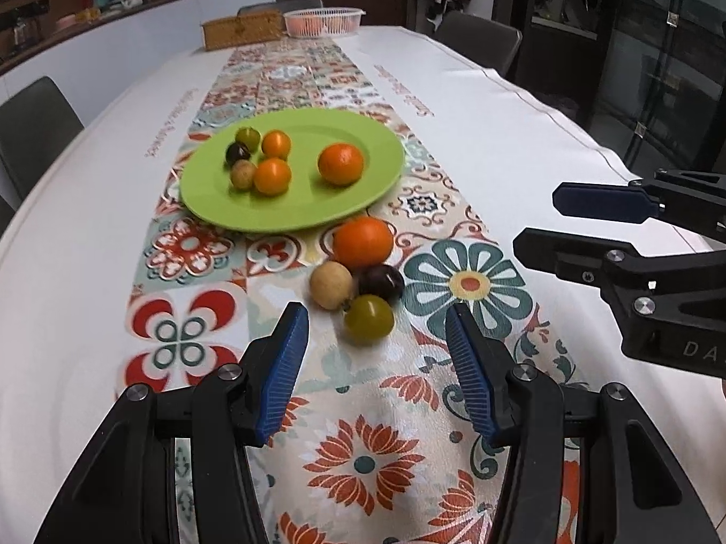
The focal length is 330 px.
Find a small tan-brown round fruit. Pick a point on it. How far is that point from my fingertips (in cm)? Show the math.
Where the fingertips would meet: at (376, 311), depth: about 13.1 cm
Small tan-brown round fruit: at (331, 283), depth: about 19.2 cm
Forward = object depth - fingertip depth = 19.2 - 13.1 = 6.1 cm
Right of the fingertips: about -2.7 cm
Down from the fingertips: about -0.1 cm
Distance = sqrt(forward^2 + right^2 + down^2) = sqrt(6.1^2 + (-2.7)^2 + (-0.1)^2) = 6.7 cm
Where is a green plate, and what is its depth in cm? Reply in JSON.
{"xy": [310, 201], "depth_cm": 27.5}
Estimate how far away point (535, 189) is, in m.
0.314
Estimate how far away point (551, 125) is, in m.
0.451
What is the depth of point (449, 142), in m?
0.375
